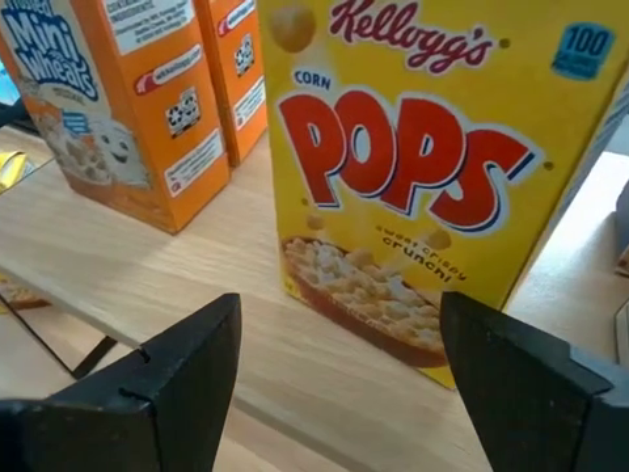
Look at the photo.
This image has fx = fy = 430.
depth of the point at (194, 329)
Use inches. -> 3.3 in.
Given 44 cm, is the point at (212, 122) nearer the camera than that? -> yes
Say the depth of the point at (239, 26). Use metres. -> I'd say 0.183 m.
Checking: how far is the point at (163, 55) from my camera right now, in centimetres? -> It's 14.5 cm away.
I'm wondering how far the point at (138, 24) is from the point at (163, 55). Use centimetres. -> Straight line: 1.4 cm.
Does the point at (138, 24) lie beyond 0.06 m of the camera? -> yes
